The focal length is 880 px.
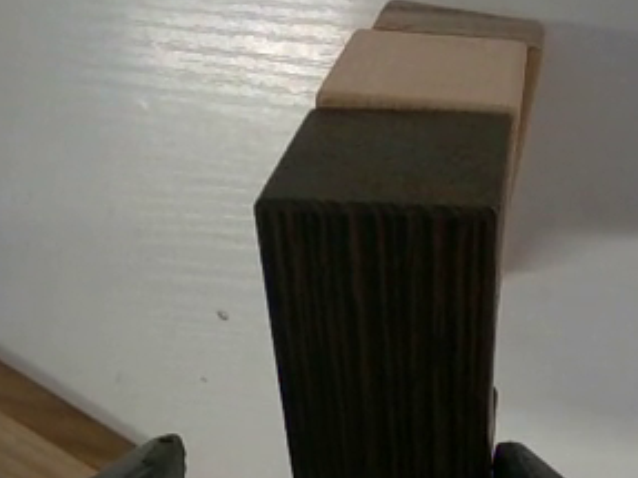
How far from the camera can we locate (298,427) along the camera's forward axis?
0.124 m

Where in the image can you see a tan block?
(421, 67)

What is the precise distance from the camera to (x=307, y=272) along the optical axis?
0.364ft

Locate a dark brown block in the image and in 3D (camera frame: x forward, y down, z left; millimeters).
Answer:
(383, 345), at (114, 14, -9)

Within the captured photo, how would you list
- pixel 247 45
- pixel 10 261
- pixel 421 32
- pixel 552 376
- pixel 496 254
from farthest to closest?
1. pixel 10 261
2. pixel 552 376
3. pixel 247 45
4. pixel 421 32
5. pixel 496 254

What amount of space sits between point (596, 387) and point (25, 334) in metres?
0.148

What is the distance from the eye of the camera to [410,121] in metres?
0.123

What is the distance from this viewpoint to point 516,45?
5.78 inches

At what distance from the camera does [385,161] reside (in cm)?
11.3

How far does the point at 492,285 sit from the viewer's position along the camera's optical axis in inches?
4.20

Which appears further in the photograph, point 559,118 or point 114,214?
point 114,214

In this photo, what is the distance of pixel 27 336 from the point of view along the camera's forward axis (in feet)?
0.770

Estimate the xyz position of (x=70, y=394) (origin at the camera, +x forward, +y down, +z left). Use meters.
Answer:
(0.242, 0.043, 0.069)

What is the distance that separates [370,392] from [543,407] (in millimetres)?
102

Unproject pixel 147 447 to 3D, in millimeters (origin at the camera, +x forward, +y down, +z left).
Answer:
(138, 34, 27)

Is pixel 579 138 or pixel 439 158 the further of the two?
pixel 579 138

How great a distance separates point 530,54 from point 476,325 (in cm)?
6.5

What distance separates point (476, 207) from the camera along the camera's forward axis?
0.102m

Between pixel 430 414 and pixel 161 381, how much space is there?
0.420 ft
